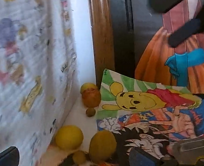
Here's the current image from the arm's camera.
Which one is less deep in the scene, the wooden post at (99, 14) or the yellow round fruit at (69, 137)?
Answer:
yellow round fruit
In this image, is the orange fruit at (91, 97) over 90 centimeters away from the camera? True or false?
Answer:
False
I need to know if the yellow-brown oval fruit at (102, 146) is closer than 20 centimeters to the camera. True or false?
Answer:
False
